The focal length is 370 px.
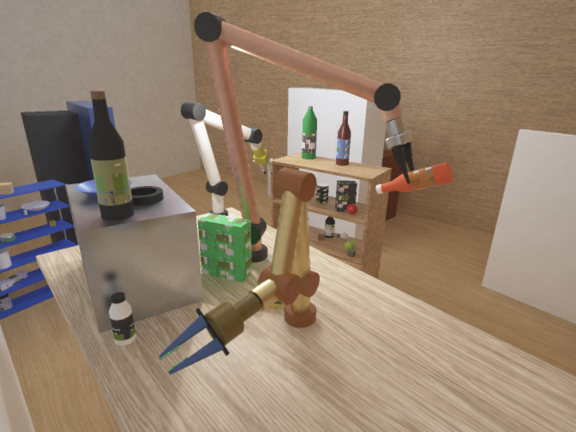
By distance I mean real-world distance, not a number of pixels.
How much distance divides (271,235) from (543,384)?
1014 mm

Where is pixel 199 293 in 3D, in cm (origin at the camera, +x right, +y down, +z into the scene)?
(-25.9, 22.6, 107.2)

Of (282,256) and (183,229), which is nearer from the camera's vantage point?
(282,256)

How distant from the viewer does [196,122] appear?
1.443 m

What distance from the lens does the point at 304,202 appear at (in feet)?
2.766

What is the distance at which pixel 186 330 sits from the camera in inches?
26.94

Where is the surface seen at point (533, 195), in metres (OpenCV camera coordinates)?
(1.609, -0.132, 2.356)

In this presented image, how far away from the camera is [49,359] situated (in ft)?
6.643

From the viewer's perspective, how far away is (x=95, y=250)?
34.68 inches

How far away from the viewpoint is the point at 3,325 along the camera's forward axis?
7.510 ft

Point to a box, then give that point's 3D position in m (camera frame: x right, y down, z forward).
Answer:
(225, 246), at (-0.196, 0.096, 1.158)

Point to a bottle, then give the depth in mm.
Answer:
(109, 164), 864 mm

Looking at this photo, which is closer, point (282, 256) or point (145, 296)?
point (282, 256)

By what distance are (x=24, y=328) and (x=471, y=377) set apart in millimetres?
2495

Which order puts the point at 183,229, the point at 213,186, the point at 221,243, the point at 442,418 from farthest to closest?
the point at 213,186, the point at 221,243, the point at 183,229, the point at 442,418

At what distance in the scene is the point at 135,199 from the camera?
1.008m

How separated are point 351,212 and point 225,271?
1021 mm

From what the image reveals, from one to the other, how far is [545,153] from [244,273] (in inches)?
84.03

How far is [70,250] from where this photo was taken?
4.508 feet
